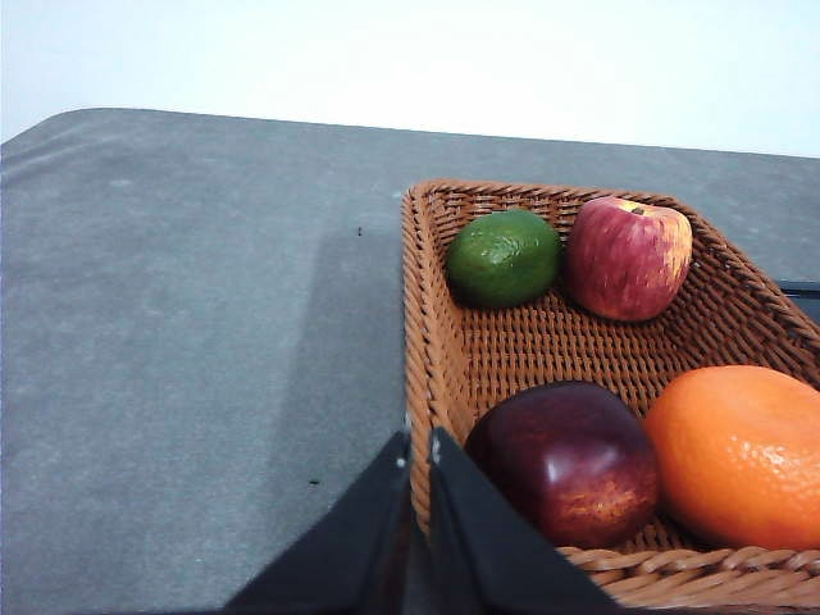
<question>Kindly provide the distance between the green fruit at pixel (502, 256) and the basket at pixel (436, 322). [mm] Roughly is fine.</question>
<answer>~94 mm</answer>
<question>Compared to 30 mm, is the green fruit wider? (Y/N)</question>
<answer>Y</answer>
<question>How far from the camera would you say the basket is (mm)? Roughly is fine.</question>
<answer>Depth: 256 mm.</answer>
